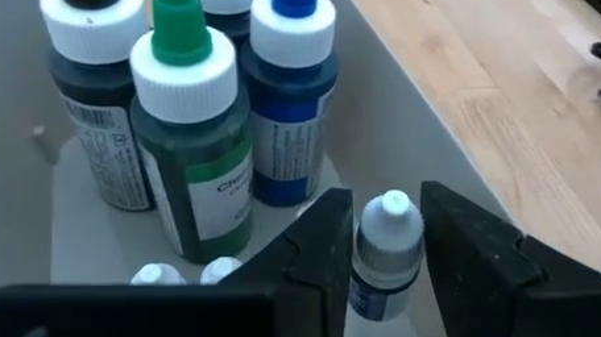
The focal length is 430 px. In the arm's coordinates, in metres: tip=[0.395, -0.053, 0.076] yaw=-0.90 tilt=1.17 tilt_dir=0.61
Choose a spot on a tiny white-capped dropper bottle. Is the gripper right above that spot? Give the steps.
Tiny white-capped dropper bottle: at (386, 248)
Going straight down, the gripper lands at: (344, 323)
Offset right in the image ≈ -0.002 m
Offset up in the image ≈ -0.019 m (measured in the arm's xy plane; from this camera angle, the point appears above the landing spot)
Image right, in the arm's axes = (cos(yaw), sin(yaw)) = (cos(-0.90), sin(-0.90)) = (0.622, -0.783)
Image up, in the arm's axes = (-sin(yaw), cos(yaw)) = (0.783, 0.622)
Move = offset right × image right + offset up × image up = -0.002 × (0.622, -0.783) + (-0.019) × (0.783, 0.622) = (-0.016, -0.010) m
Goal = tip + move = (0.395, -0.053) + (-0.016, -0.010) = (0.379, -0.063) m
Distance to move = √((-0.016)² + (-0.010)²) = 0.019 m
Lined up (within 0.02 m)? 0.019 < 0.02, so yes
